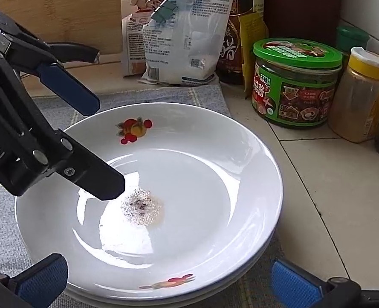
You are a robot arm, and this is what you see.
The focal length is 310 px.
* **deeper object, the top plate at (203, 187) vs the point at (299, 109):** the point at (299, 109)
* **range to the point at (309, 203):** 25.5 centimeters
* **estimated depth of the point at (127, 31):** 42.0 centimeters
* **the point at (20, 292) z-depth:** 8.3 centimeters
